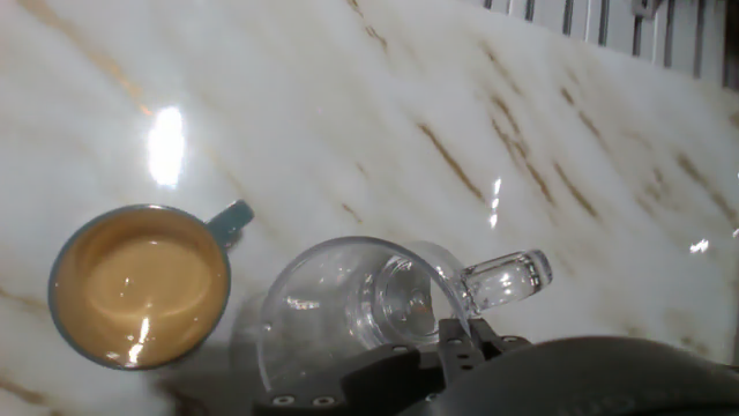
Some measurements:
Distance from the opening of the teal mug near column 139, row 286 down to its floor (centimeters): 10.0 centimeters
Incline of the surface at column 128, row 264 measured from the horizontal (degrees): 13°
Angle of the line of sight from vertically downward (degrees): 21°
